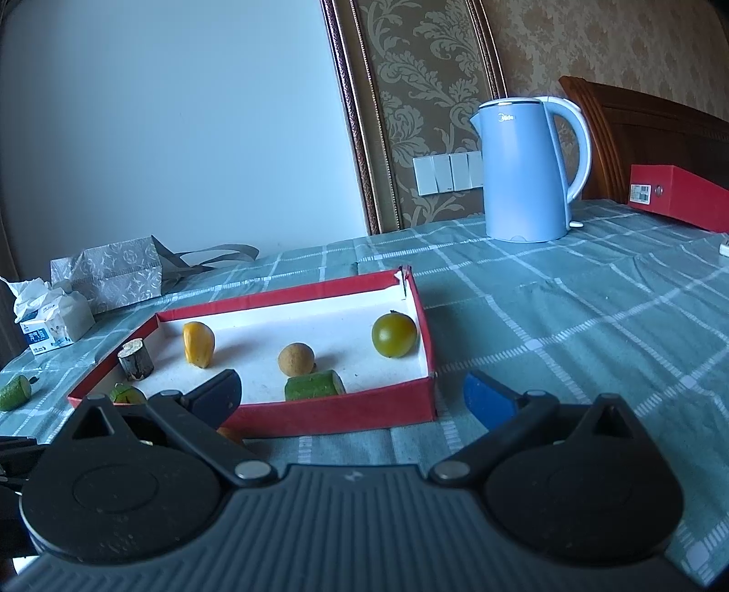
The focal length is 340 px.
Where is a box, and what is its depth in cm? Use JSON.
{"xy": [332, 315], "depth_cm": 35.7}
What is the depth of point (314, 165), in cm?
75.9
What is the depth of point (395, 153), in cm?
72.1
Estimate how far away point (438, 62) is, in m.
0.655
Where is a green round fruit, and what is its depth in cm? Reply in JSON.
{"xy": [393, 331], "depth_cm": 25.5}
